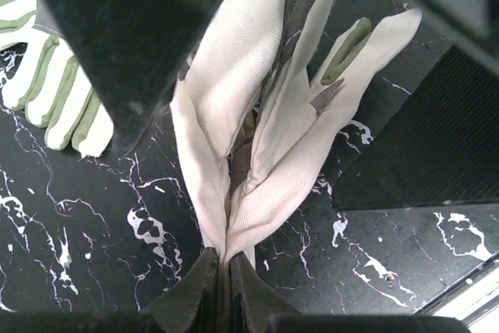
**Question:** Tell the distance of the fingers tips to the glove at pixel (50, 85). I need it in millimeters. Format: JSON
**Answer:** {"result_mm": 290}

